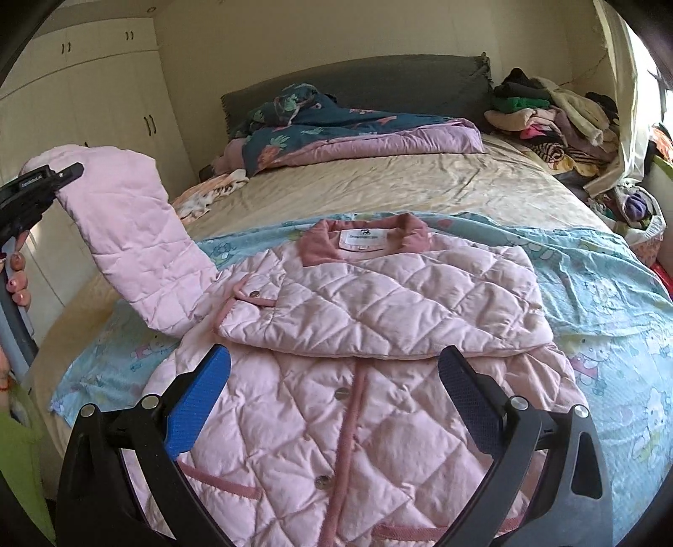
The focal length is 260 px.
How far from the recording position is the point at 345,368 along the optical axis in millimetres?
275

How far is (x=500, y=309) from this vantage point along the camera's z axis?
0.260 m

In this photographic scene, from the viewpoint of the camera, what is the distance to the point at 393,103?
1.492m

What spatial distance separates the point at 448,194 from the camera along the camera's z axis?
0.648 metres

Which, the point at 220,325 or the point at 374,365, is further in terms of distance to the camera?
the point at 220,325

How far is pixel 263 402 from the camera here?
0.254m

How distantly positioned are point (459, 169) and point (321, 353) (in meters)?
0.845

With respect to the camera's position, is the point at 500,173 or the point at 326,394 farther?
the point at 500,173

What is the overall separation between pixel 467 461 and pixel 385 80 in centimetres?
201.3

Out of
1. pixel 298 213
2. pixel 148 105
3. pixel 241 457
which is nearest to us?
pixel 241 457

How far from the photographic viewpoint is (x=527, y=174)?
27.31 inches

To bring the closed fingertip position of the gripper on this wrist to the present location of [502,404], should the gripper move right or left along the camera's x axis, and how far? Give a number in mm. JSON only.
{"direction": "right", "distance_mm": 53}

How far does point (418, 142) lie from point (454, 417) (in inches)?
44.30

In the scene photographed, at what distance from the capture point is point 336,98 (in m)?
1.542

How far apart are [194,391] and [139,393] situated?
0.364 metres

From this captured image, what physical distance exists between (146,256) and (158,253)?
2.6 cm

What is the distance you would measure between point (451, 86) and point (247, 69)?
66.24 inches

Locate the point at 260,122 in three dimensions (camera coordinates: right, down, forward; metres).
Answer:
(-0.443, -0.921, 1.311)

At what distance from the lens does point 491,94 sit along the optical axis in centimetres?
125.7

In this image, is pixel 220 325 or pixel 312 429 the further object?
pixel 220 325

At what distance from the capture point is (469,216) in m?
0.504

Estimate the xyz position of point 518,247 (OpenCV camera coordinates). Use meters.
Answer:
(0.304, -0.046, 0.346)

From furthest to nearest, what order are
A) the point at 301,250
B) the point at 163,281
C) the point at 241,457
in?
the point at 301,250 → the point at 163,281 → the point at 241,457

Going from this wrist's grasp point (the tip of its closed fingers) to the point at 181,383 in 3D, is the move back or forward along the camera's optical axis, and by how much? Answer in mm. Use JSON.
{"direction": "back", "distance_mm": 51}

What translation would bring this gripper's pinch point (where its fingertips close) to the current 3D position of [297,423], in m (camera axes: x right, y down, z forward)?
(-0.039, 0.114, 0.100)

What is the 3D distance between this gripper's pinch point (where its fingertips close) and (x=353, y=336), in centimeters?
14.8

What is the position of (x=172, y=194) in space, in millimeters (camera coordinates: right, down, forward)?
(-1643, -820, 2142)
